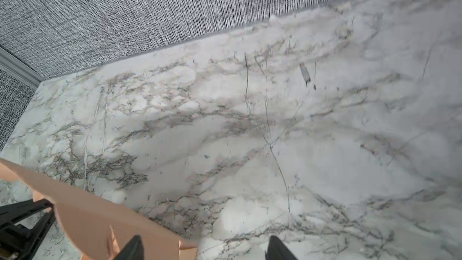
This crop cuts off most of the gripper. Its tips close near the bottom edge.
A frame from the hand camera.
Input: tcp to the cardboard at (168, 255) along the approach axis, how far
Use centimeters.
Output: 6.5 cm
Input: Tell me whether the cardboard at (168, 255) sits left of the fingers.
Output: yes
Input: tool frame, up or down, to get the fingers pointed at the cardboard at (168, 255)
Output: down
